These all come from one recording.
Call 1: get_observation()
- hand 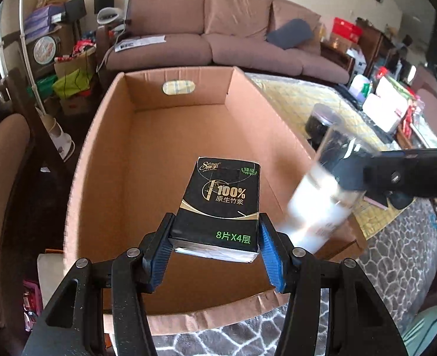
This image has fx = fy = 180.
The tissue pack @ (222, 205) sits 10.8 cm from the camera.
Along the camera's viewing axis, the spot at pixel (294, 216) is 13.4 cm out.
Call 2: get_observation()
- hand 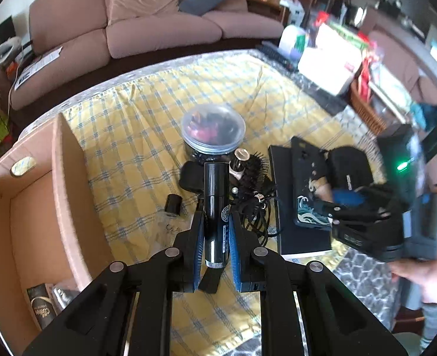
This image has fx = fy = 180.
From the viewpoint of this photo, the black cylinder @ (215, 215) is 11.2 cm away.
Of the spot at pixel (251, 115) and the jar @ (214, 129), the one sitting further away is the spot at pixel (251, 115).
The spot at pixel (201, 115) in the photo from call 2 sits 23.1 cm from the camera.
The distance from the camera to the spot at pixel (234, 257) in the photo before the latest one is 9.8 cm.
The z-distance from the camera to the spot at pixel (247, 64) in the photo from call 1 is 90.9 cm.
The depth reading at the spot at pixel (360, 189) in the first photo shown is 7.8 cm.
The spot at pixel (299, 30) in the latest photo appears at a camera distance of 45.7 cm.
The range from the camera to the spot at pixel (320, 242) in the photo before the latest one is 12.2 cm.
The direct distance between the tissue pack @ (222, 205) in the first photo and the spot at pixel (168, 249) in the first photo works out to 4.1 cm.
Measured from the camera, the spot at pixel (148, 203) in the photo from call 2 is 22.0 cm away.
